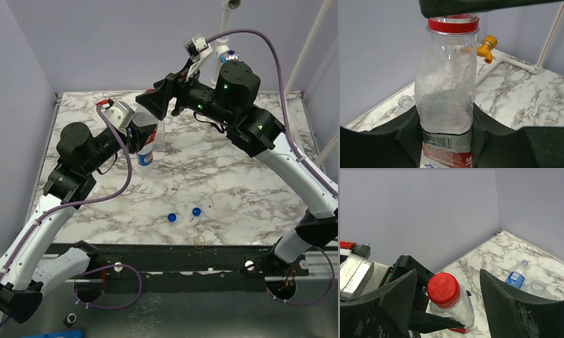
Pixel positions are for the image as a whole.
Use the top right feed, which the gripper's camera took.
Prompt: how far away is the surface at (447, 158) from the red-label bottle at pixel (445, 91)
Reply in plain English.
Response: The segment joining the red-label bottle at pixel (445, 91) and the surface at (447, 158) has a length of 5.4cm.

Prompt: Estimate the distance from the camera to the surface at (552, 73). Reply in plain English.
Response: The depth of the surface at (552, 73) is 68.8cm.

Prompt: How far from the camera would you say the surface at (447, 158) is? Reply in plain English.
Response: The camera is separated from the surface at (447, 158) by 10.5cm.

